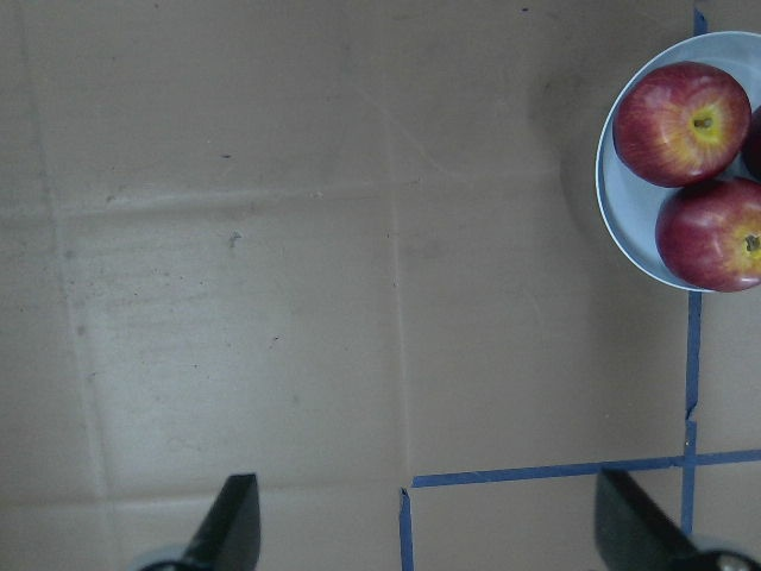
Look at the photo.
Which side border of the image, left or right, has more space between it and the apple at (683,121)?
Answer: left
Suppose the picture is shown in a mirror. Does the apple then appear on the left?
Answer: yes
